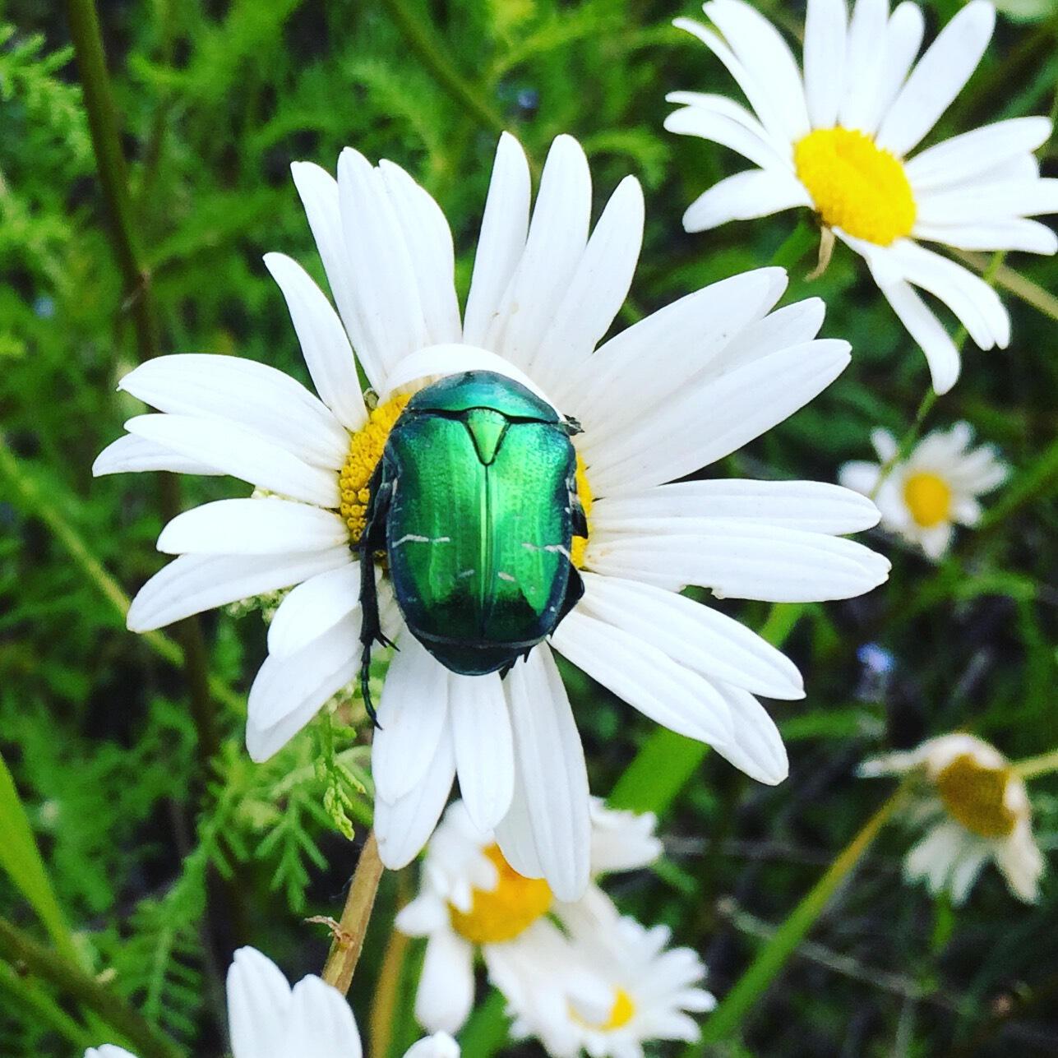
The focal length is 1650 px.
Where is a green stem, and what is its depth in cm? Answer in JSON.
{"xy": [789, 935], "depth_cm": 14.2}
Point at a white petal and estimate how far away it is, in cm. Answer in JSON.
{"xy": [745, 563], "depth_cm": 10.8}
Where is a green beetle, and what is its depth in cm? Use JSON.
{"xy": [475, 524], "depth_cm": 10.6}
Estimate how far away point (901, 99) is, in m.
0.14
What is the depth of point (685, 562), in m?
0.11
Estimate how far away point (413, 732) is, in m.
0.10
